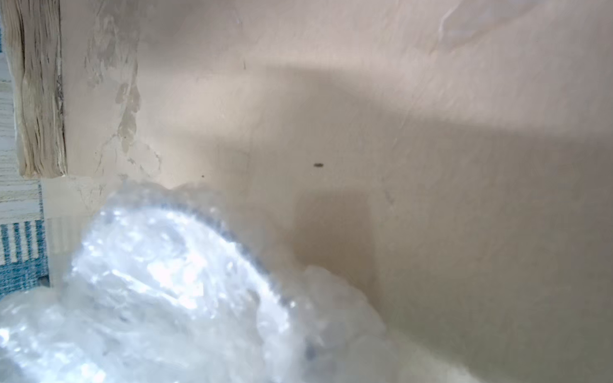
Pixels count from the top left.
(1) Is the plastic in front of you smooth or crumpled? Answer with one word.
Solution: Crumpled
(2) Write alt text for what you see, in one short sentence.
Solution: Shiny clear plastic bunched up in front of a worn, pale surface with a patch of blue and white at the left edge.
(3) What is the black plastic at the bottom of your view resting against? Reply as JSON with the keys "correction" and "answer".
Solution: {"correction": "The plastic is clear and whitish, not black.", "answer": "It appears to be up against a pale, scuffed surface."}
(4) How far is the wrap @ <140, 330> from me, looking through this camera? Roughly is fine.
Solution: Approx. 9 centimeters.
